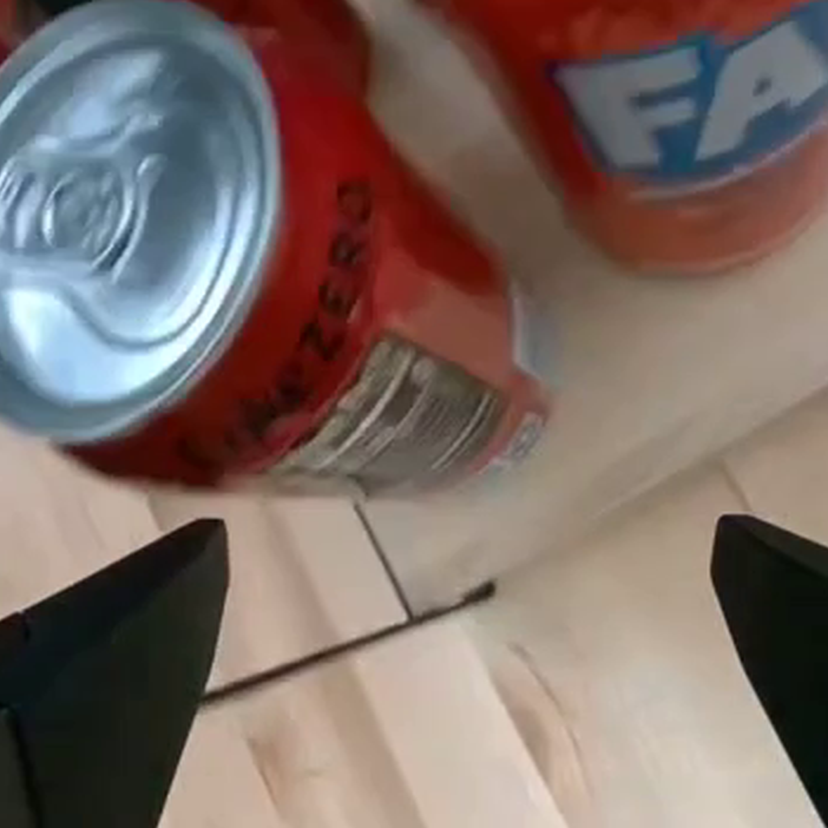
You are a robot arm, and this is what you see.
1. Give the lateral move that would center the gripper on the red can near <227, 312>.
2.9 centimeters to the left
2. Figure out the distance from the fingertips to the orange can near <682, 88>.
6.6 centimeters
3. Please tell me how far I should go up or down in the gripper's own frame to center on the red can near <227, 312>.
3.8 centimeters up
